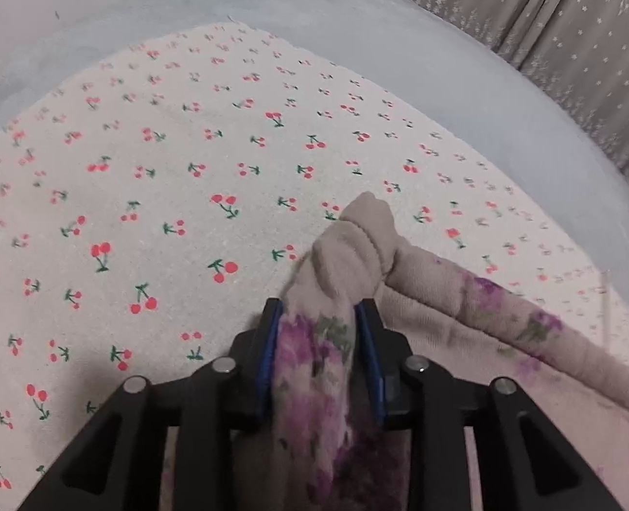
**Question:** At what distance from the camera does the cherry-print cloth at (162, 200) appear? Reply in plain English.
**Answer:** The scene depth at the cherry-print cloth at (162, 200) is 14.4cm.

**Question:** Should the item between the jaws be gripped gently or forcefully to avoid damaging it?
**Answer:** Gently

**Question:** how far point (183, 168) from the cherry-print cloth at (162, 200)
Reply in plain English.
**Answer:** Measured in 3D, the distance from point (183, 168) to the cherry-print cloth at (162, 200) is 2.5cm.

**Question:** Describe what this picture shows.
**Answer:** A black two-jawed gripper is holding a folded edge of beige fabric with purple flowers. Beneath it is a pale surface with a rounded edge and a small red and green cherry pattern. Grey speckled fabric hangs in the top right corner, beyond a plain pale grey area.

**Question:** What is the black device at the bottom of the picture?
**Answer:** Gripper

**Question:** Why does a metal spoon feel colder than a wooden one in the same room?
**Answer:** Metal conducts heat away from your hand faster than wood does.

